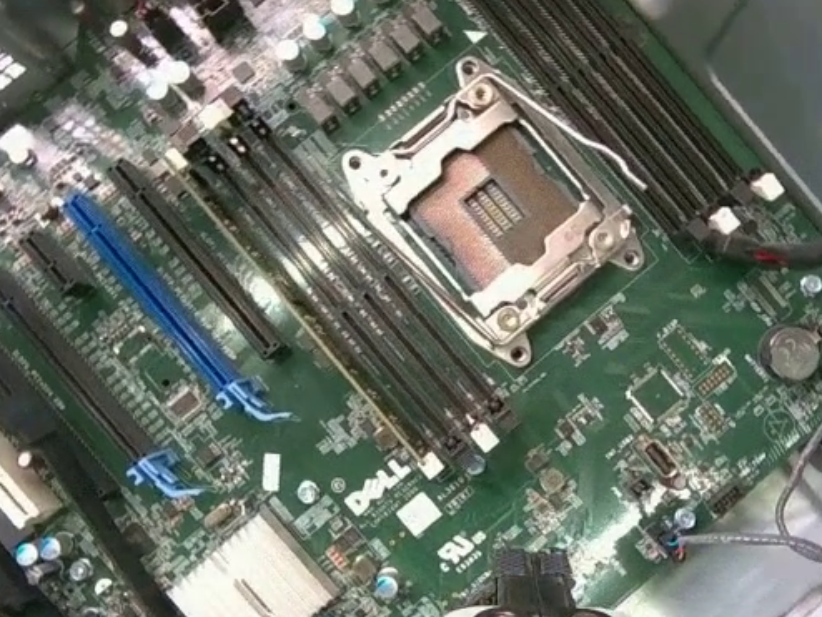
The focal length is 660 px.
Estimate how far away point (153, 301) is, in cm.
23.3
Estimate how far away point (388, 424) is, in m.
0.241
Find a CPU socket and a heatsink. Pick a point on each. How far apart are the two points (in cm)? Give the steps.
CPU socket: pixel (488, 200), depth ≈ 24.5 cm
Heatsink: pixel (255, 589), depth ≈ 23.2 cm
Gap across the image ≈ 16.4 cm
Depth gap = 24.5 - 23.2 = 1.3 cm
Straight-line distance = √(gap across the image² + depth gap²) = √(16.4² + 1.3²) = 16.5 cm
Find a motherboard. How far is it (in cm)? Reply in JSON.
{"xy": [348, 308], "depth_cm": 24.0}
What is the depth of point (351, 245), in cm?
24.1
